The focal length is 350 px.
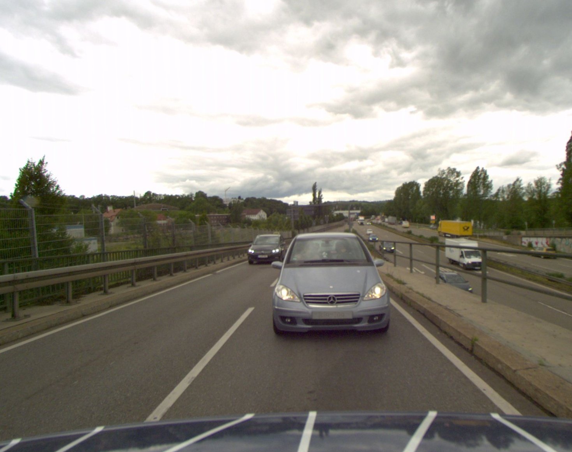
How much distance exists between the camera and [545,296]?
2475 centimetres

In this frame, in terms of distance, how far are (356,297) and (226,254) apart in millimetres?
18397

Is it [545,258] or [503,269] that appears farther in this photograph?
[545,258]

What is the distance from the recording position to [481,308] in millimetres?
6276

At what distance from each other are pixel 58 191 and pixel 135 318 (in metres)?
6.56

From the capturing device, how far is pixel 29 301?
795 cm

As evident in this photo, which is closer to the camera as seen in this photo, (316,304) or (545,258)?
(316,304)

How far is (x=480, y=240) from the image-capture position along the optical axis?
69320mm

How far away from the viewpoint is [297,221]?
73.7 m

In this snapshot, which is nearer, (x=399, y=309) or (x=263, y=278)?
(x=399, y=309)

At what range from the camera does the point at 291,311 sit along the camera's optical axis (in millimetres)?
5166

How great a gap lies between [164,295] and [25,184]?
5516mm

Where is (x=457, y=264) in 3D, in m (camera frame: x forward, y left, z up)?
(39.88, -20.13, -4.53)

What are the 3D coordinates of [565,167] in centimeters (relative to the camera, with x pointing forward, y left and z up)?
(5609, -4672, 969)

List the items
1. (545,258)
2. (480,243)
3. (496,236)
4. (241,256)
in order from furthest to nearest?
(496,236)
(480,243)
(545,258)
(241,256)

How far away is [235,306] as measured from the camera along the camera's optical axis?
8.47 metres

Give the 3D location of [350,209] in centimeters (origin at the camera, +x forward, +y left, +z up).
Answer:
(6832, -1270, 323)

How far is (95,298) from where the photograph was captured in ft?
30.7

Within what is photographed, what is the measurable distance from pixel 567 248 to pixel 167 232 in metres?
55.0

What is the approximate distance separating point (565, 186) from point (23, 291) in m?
71.1

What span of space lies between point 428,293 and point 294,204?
62.2 metres

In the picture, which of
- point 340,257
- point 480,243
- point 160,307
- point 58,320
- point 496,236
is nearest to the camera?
point 340,257

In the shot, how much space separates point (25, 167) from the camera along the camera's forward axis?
11.4m
